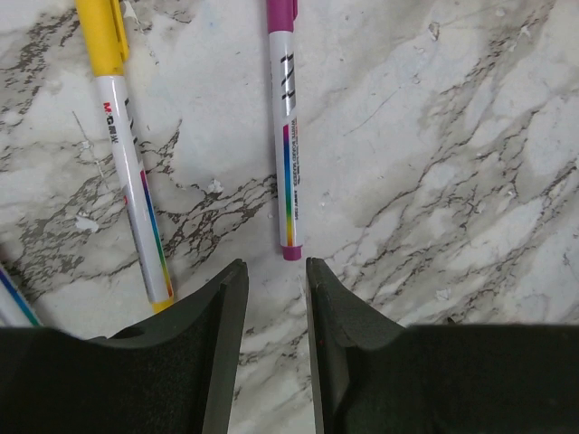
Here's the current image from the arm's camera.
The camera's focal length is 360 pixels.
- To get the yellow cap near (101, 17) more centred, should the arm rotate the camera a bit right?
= no
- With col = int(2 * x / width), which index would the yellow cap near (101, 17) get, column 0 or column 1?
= column 0
